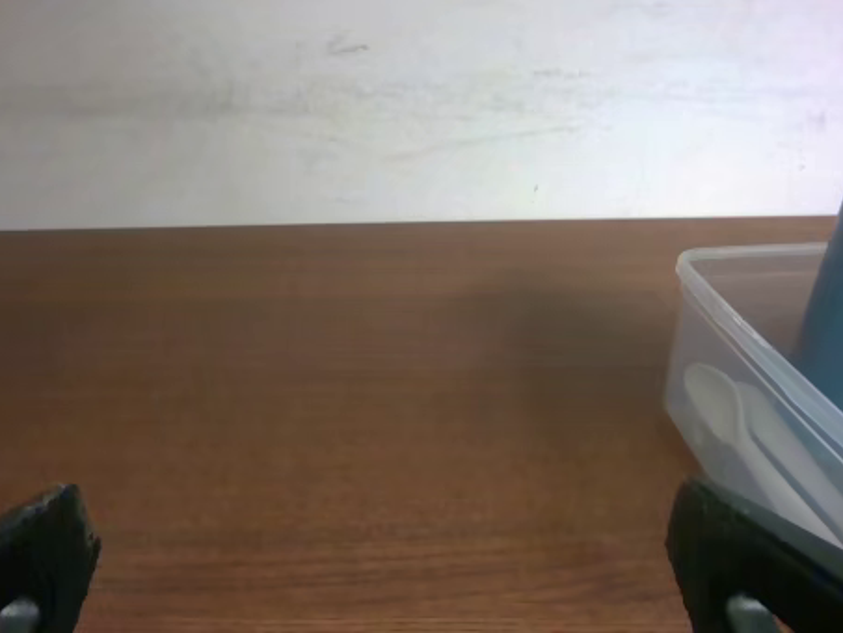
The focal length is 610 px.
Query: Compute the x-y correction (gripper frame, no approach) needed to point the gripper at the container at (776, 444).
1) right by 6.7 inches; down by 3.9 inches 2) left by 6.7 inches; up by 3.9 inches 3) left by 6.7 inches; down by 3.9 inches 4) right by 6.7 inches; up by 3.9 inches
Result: 1)
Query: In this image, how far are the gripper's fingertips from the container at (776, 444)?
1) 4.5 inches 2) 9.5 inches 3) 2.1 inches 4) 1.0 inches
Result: 2)
